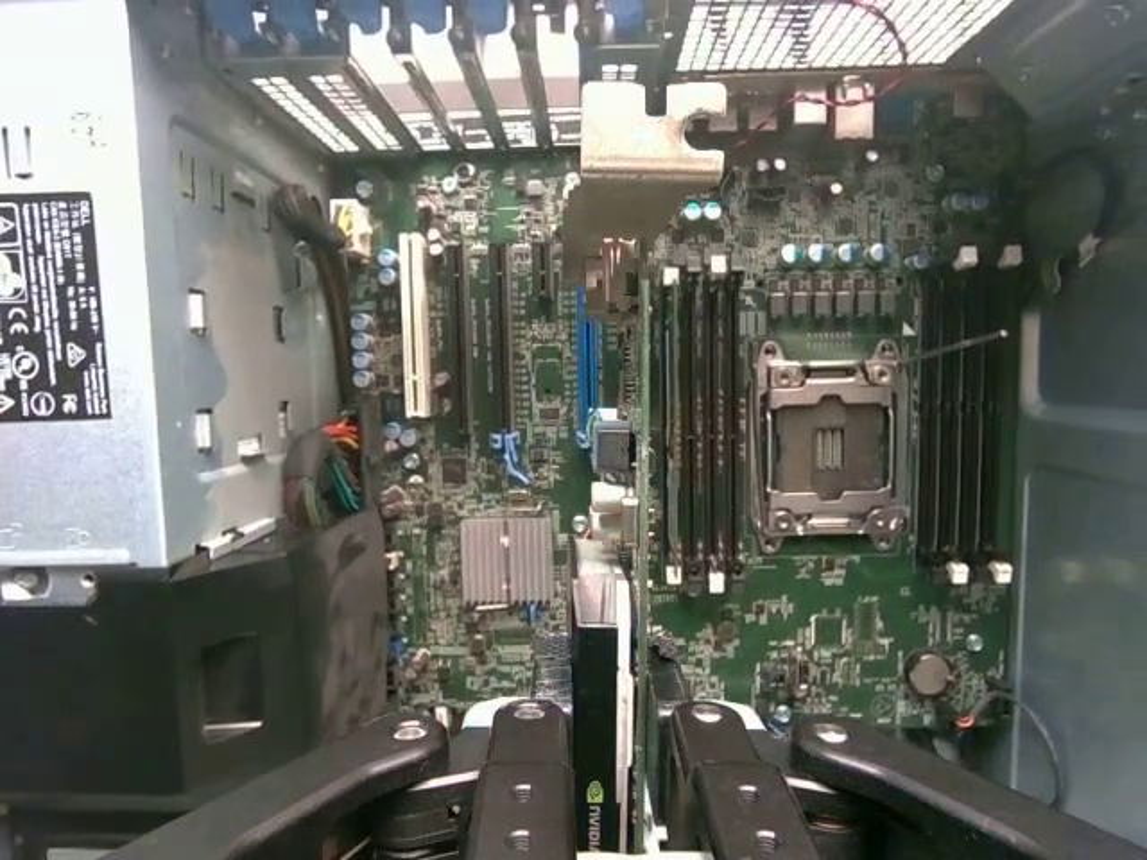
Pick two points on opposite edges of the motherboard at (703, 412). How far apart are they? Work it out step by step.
Real size ≈ 31.2 cm
Edges: (358, 417), (1012, 409)
Apparent size = sqrt((1012 - 358)^2 + (417 - 409)^2) = 654 px
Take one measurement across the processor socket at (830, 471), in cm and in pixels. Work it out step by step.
Real size ≈ 8.4 cm
Edges: (829, 361), (832, 535)
Apparent size = sqrt((832 - 829)^2 + (535 - 361)^2) = 174 px
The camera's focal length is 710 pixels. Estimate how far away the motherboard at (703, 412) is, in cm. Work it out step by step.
Distance from the camera = focal length * real size / apparent size = 710 * 31.2 / 654 = 33.9 cm
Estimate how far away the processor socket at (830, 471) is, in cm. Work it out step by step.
Distance from the camera = focal length * real size / apparent size = 710 * 8.4 / 174 = 34.3 cm
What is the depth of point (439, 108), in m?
0.281
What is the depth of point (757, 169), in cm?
32.8
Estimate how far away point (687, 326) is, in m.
0.336
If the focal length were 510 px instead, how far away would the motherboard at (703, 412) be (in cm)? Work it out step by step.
Distance from the camera = focal length * real size / apparent size = 510 * 31.2 / 654 = 24.3 cm
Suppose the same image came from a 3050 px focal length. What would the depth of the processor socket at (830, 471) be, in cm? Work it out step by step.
Distance from the camera = focal length * real size / apparent size = 3050 * 8.4 / 174 = 147.2 cm
